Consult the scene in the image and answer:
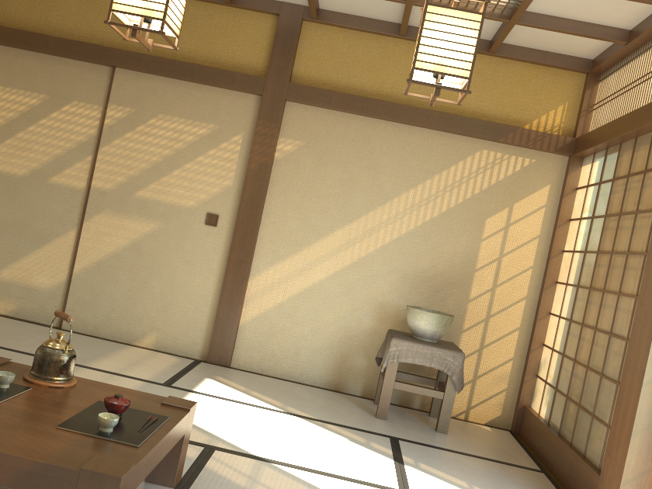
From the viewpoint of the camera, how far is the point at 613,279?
4329 millimetres

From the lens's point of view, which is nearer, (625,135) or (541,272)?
(625,135)

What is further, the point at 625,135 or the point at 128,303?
the point at 128,303

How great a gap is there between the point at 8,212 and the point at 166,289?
1507 millimetres

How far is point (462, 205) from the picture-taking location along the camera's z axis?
556cm

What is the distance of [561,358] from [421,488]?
1828mm

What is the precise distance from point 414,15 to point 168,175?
92.2 inches

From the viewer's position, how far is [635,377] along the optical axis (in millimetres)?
3520

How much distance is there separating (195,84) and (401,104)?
1.70m

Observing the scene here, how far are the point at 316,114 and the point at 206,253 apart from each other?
146cm

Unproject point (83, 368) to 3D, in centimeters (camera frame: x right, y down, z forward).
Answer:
(-162, 83, 456)

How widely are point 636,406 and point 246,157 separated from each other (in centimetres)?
345

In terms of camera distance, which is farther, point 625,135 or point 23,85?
point 23,85

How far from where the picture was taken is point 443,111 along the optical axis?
18.3ft

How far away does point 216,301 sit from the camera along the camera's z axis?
5652 millimetres

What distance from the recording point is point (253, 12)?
5.63m

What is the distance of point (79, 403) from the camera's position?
2.71m

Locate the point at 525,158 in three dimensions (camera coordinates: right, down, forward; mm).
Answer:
(1596, -686, 5543)

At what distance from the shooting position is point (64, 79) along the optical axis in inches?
226

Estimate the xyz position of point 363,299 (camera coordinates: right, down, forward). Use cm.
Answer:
(30, 44, 560)

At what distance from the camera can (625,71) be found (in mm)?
4918
